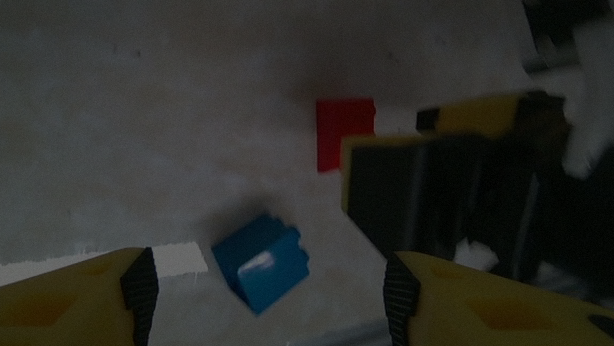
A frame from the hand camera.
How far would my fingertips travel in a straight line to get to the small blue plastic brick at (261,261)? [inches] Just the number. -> 5.2
